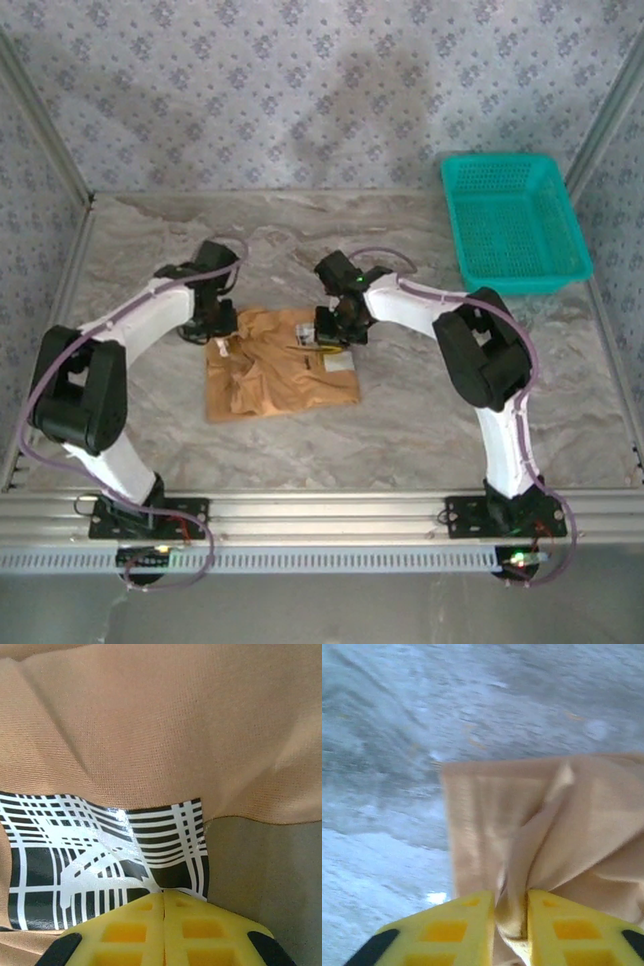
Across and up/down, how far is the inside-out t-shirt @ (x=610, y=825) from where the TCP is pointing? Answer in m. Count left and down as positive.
(-0.043, -0.016)
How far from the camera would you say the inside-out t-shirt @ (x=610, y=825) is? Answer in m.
0.112
